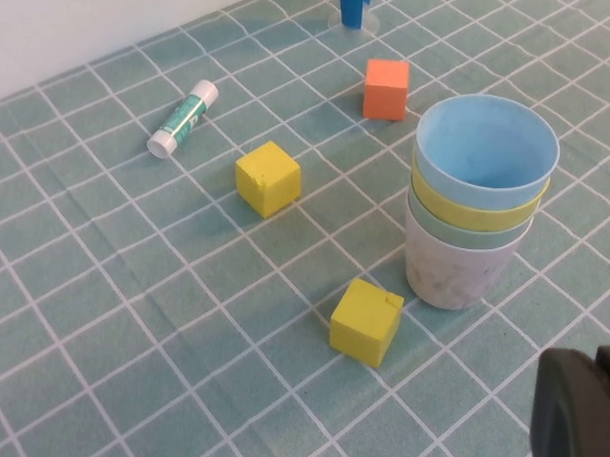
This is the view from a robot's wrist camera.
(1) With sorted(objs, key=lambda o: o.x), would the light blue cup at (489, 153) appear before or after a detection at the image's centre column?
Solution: after
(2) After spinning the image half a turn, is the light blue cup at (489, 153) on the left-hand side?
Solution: yes
